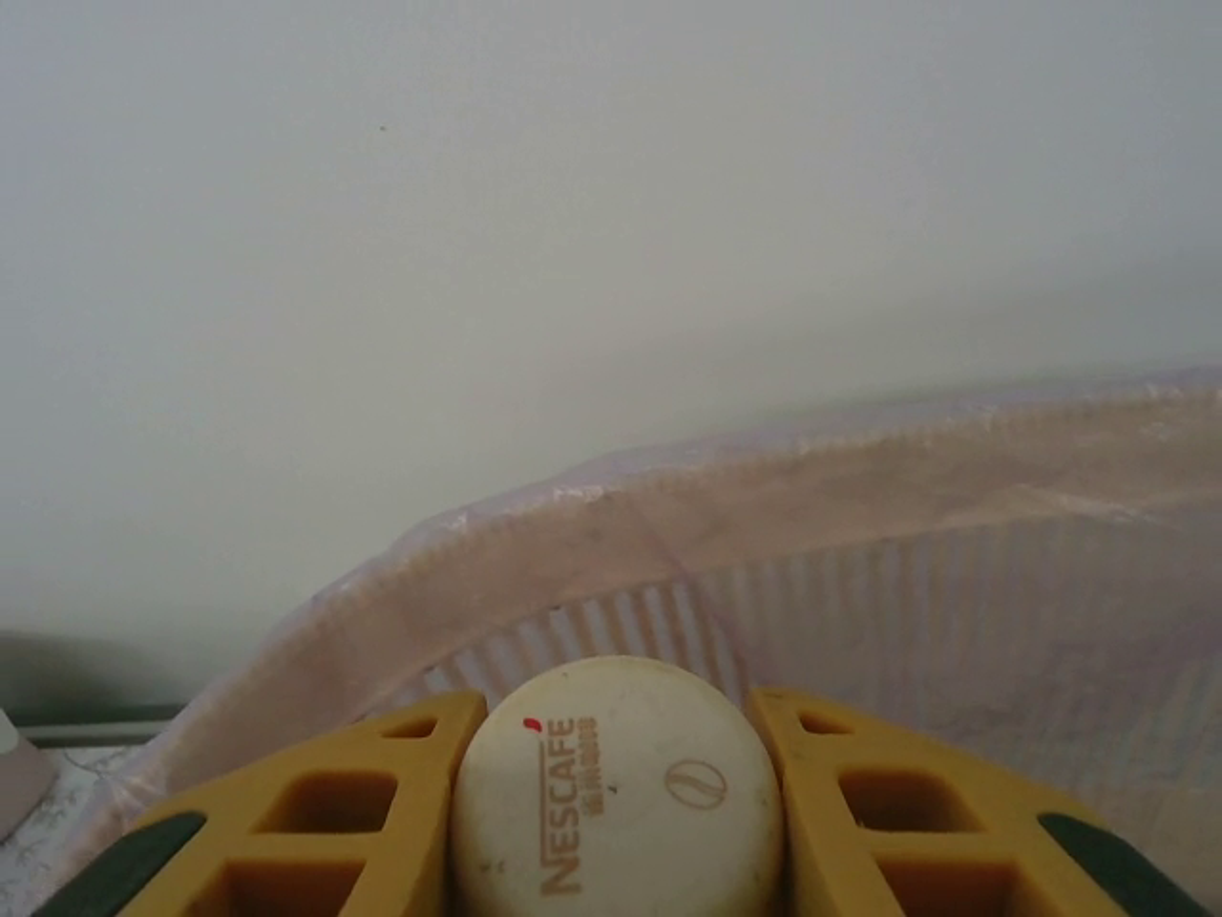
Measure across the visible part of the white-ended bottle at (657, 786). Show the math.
Physical size ~ 3.0 cm
Edge pixels: (457, 786), (776, 786)
Size in the image = 776 - 457 = 319 px
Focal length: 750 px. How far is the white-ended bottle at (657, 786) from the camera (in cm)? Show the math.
Distance = focal length * physical size / size in the image = 750 * 3.0 / 319 = 7.1 cm
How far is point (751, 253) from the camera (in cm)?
29.6
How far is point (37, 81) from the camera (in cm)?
28.0
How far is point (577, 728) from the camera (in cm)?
7.1
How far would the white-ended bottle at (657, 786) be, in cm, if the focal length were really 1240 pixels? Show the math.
Distance = focal length * physical size / size in the image = 1240 * 3.0 / 319 = 11.7 cm
